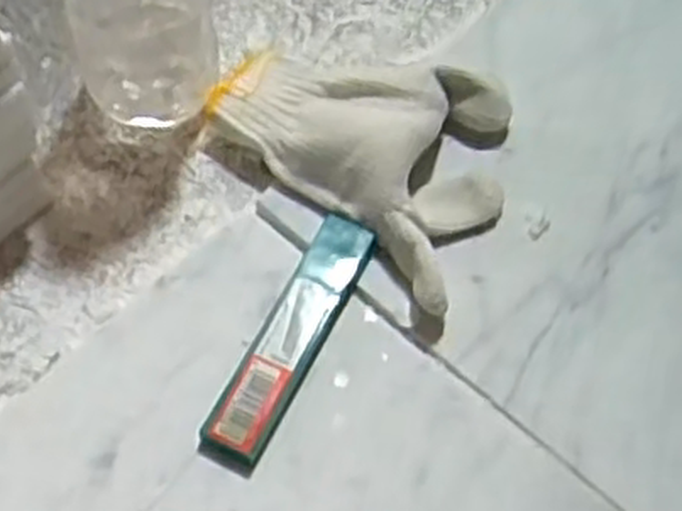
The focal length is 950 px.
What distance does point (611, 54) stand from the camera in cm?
49.6

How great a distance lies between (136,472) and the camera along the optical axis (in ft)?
1.215

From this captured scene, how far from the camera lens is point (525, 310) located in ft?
1.371

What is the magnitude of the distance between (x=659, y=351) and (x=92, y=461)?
241 mm

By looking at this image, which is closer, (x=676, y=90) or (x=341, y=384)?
(x=341, y=384)

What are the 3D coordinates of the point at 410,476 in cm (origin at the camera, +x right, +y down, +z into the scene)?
(2.8, 8.8, 37.9)

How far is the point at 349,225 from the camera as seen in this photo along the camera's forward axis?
424mm

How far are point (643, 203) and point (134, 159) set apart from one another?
24.2 cm

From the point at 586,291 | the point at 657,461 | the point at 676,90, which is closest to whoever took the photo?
the point at 657,461

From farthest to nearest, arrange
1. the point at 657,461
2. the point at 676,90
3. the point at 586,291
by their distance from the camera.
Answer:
the point at 676,90 > the point at 586,291 > the point at 657,461

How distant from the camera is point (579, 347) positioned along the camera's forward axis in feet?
1.351

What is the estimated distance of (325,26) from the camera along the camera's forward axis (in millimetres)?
505

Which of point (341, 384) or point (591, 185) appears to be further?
point (591, 185)

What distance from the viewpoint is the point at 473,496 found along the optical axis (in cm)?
37.7

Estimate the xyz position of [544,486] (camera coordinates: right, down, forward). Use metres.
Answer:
(0.081, 0.092, 0.380)

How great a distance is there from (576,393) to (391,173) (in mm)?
121

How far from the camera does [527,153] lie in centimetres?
46.0

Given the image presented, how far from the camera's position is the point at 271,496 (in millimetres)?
370

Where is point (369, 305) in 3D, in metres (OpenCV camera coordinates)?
(0.012, 0.022, 0.414)

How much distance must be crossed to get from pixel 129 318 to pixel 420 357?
125 mm

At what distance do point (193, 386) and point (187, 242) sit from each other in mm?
75

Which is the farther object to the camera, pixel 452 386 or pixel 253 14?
pixel 253 14

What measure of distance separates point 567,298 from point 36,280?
23.5cm
